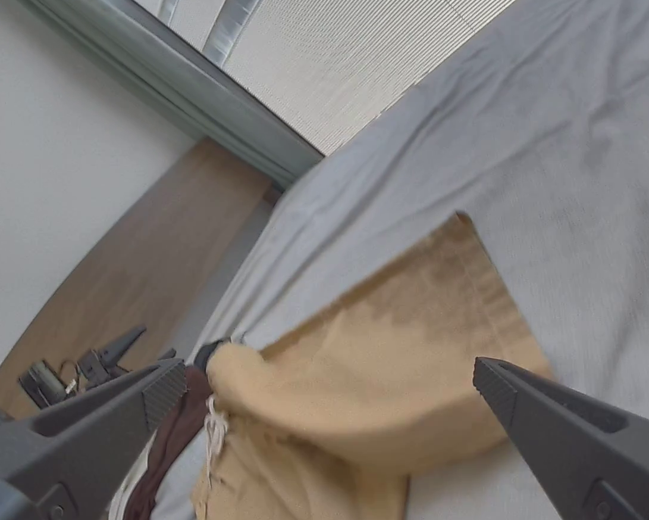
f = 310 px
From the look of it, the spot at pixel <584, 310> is 16.2 cm from the camera.
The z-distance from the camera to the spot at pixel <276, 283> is 70.7 cm.
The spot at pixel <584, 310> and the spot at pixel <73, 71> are 187.0 cm apart.
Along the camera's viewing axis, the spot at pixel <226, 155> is 134.2 cm out.
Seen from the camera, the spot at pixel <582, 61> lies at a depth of 25.3 cm.
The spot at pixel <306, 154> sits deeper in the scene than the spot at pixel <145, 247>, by 24.5 cm.
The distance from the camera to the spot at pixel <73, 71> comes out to 104.2 cm.
